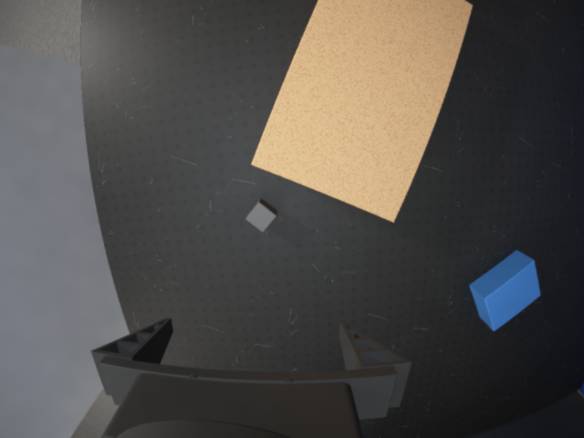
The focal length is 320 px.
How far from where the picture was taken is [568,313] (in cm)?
39.1

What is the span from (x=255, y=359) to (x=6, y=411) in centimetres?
50.0

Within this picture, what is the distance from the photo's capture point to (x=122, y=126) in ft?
1.035

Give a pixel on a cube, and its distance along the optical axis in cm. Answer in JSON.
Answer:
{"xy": [262, 215], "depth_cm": 32.0}

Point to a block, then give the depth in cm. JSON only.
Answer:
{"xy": [505, 289], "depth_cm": 32.6}

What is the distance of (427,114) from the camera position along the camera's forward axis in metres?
0.269

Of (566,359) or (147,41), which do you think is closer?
(147,41)

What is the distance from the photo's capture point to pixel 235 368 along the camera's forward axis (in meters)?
0.395

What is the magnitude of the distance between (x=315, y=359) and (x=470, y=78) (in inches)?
15.86

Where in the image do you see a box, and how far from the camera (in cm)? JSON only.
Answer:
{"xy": [364, 98], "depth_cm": 26.6}

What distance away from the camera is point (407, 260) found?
14.10 inches

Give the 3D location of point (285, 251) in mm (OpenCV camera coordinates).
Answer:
(-8, 36, 353)

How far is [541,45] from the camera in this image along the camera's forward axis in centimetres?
28.9

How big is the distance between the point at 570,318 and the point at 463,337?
0.255m

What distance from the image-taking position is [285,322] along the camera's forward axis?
1.235 ft

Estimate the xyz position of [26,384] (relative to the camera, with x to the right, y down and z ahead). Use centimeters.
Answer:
(-51.5, 32.8, 40.4)

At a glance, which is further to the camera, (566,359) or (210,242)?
(566,359)

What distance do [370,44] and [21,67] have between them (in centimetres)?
68.8

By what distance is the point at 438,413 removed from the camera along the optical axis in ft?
1.412
